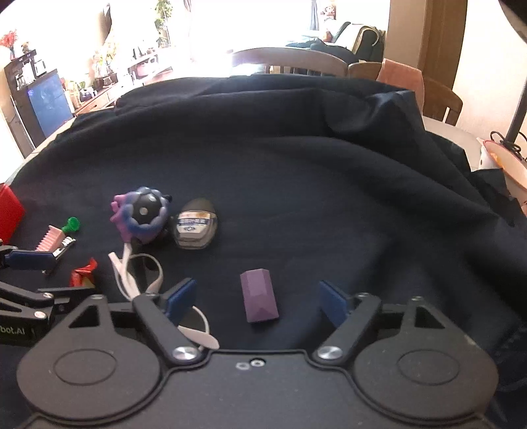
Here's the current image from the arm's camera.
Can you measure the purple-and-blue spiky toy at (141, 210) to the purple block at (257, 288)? 0.11 metres.
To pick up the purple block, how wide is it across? 0.02 metres.
